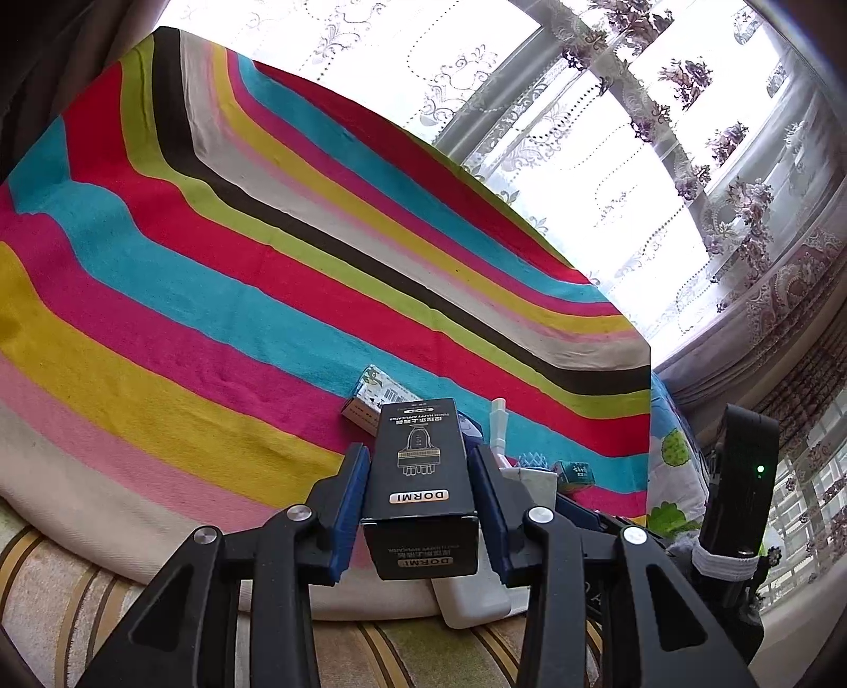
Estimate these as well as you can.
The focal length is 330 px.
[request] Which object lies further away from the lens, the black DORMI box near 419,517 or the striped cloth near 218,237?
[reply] striped cloth
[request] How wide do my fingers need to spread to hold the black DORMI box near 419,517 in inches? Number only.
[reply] 1.3
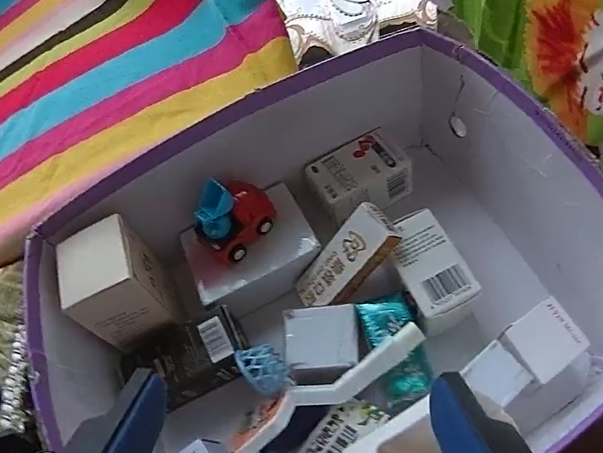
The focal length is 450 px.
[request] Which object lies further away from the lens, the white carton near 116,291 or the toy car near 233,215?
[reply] toy car
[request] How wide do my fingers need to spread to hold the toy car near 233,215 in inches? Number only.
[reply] 2.0
